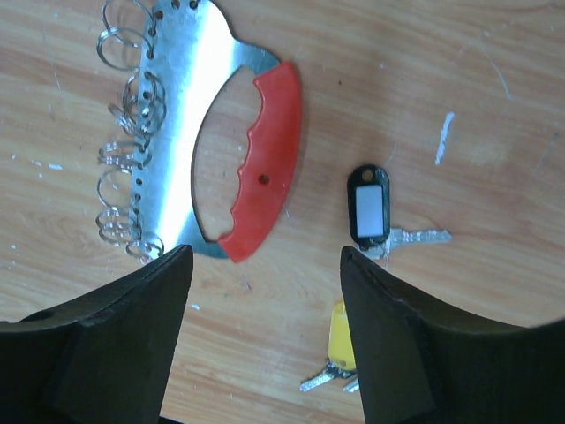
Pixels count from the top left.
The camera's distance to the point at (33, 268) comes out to 0.24 m.
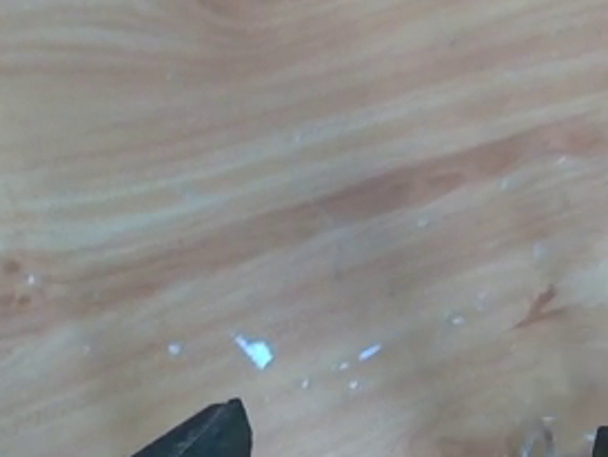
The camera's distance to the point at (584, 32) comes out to 0.37 m.
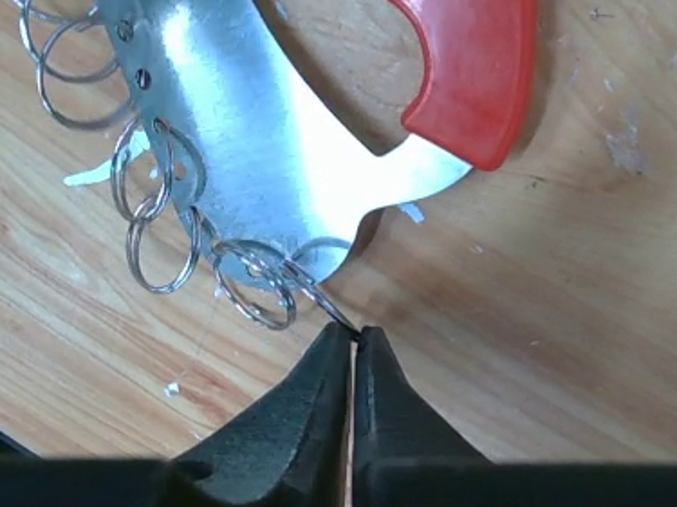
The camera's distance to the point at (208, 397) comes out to 0.19 m.
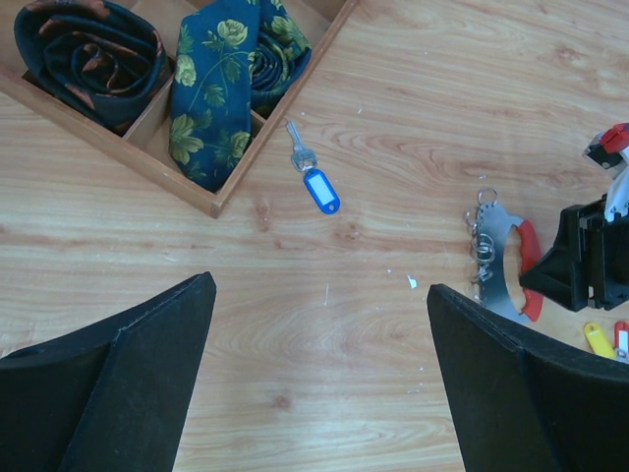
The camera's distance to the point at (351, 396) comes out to 0.36 m.
